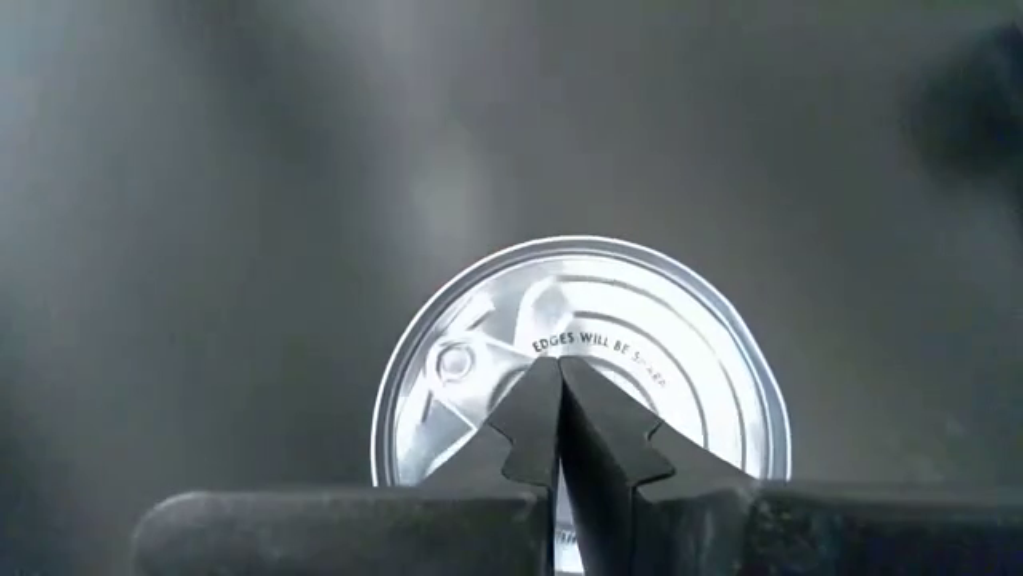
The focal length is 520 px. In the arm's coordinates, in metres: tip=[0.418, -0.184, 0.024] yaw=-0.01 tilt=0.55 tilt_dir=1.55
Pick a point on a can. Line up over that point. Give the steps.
Can: at (587, 296)
Going straight down, the gripper lands at: (553, 386)
Gap right in the image ≈ 0.009 m
Gap up in the image ≈ 0.022 m
Image right, in the arm's axes = (cos(yaw), sin(yaw)) = (cos(-0.01), sin(-0.01)) = (1.000, -0.010)
Image up, in the arm's axes = (-sin(yaw), cos(yaw)) = (0.010, 1.000)
Move = gap right × image right + gap up × image up = 0.009 × (1.000, -0.010) + 0.022 × (0.010, 1.000) = (0.009, 0.022) m
Target = tip + move = (0.418, -0.184) + (0.009, 0.022) = (0.427, -0.162) m
Length of the move = √(0.009² + 0.022²) = 0.024 m
Already lined up (within 0.02 m)? 0.024 ≥ 0.02, so no
